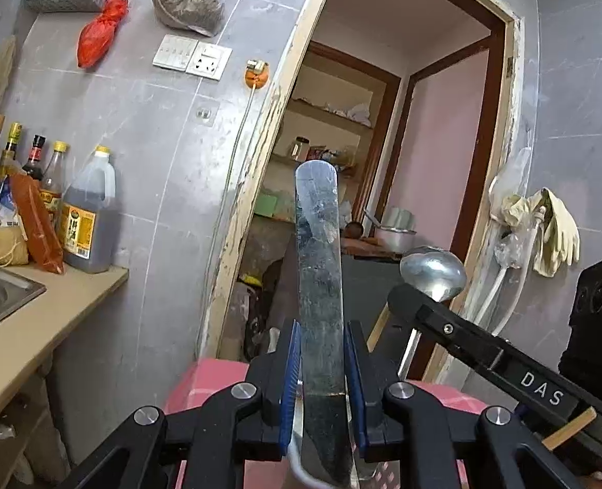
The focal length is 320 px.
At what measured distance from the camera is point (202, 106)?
2.113 feet

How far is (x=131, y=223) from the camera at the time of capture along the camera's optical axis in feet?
2.124

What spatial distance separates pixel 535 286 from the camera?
0.761 meters

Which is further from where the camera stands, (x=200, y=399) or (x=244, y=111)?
(x=244, y=111)

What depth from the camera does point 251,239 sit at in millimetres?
2047

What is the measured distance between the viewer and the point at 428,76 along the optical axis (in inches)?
66.20

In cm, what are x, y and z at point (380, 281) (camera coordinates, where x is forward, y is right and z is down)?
(123.0, 31.1, 14.7)

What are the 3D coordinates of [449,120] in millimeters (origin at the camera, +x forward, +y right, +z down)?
(1419, 747, -640)

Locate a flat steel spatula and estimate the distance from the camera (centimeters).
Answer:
(318, 249), 11.9 centimeters

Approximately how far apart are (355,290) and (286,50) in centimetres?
87.2

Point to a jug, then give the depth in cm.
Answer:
[90,217], 53.1 cm

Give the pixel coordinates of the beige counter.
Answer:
(13, 342)

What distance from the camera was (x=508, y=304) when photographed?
2.668 ft

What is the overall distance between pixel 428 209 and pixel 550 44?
0.991 metres

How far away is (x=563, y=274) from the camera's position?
67.2 centimetres

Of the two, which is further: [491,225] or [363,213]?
[363,213]

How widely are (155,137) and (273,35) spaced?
0.366 meters

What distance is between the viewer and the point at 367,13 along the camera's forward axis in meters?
1.639

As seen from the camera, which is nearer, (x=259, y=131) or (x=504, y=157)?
(x=259, y=131)

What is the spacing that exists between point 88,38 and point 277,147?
5.333ft
